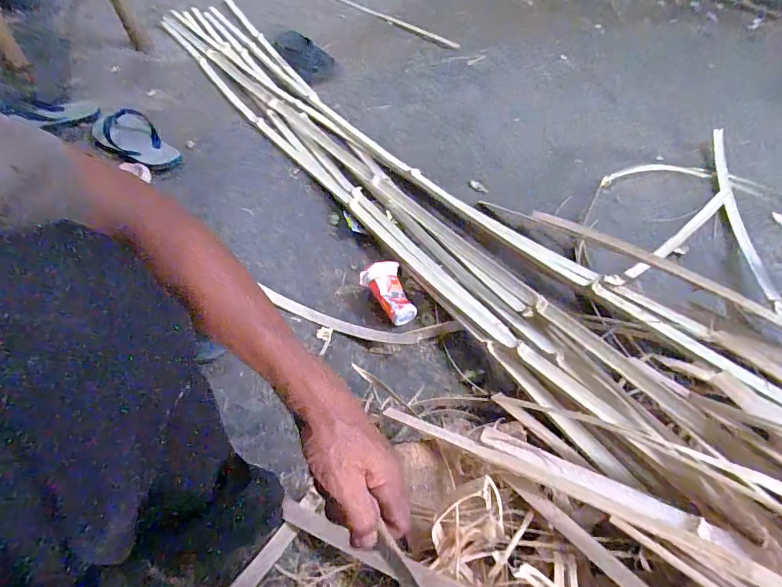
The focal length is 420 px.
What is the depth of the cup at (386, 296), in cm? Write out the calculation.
Endpoints: (374, 262), (400, 326)
Actual span: about 10.9 cm
Span in pixels = sqrt((400 - 374)^2 + (326 - 262)^2) = 69 px
Depth = focal length * actual span / span in pixels = 420 * 10.9 / 69 = 66.3 cm
